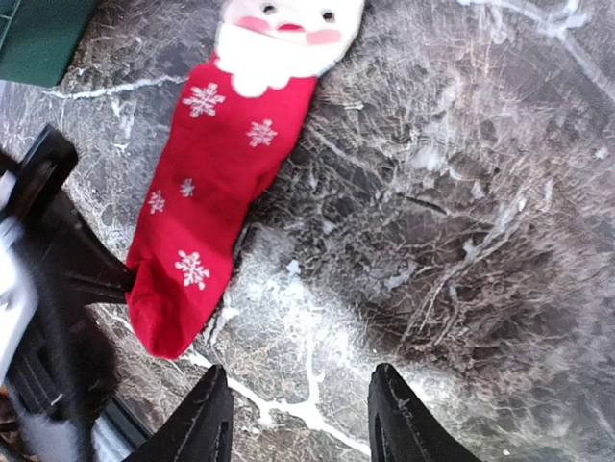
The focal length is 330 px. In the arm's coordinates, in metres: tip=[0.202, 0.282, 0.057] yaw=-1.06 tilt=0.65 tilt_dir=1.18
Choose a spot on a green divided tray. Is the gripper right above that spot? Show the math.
Green divided tray: pixel (41, 31)
Going straight down, the gripper lands at: (349, 351)
Gap right in the image ≈ -0.263 m
Gap up in the image ≈ 0.248 m
Image right, in the arm's axes = (cos(yaw), sin(yaw)) = (cos(-1.06), sin(-1.06)) = (0.489, -0.872)
Image up, in the arm's axes = (-sin(yaw), cos(yaw)) = (0.872, 0.489)
Move = gap right × image right + gap up × image up = -0.263 × (0.489, -0.872) + 0.248 × (0.872, 0.489) = (0.088, 0.351) m
New position = tip + move = (0.202, 0.282) + (0.088, 0.351) = (0.290, 0.633) m
Distance to move = √(0.088² + 0.351²) = 0.362 m
Lined up (within 0.02 m)? 0.362 ≥ 0.02, so no
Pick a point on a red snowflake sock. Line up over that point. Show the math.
Red snowflake sock: pixel (242, 108)
Going straight down, the gripper lands at: (349, 351)
Gap right in the image ≈ -0.047 m
Gap up in the image ≈ 0.115 m
Image right, in the arm's axes = (cos(yaw), sin(yaw)) = (cos(-1.06), sin(-1.06)) = (0.489, -0.872)
Image up, in the arm's axes = (-sin(yaw), cos(yaw)) = (0.872, 0.489)
Move = gap right × image right + gap up × image up = -0.047 × (0.489, -0.872) + 0.115 × (0.872, 0.489) = (0.077, 0.097) m
New position = tip + move = (0.202, 0.282) + (0.077, 0.097) = (0.279, 0.379) m
Distance to move = √(0.077² + 0.097²) = 0.124 m
Lined up already (within 0.02 m)? 0.124 ≥ 0.02, so no
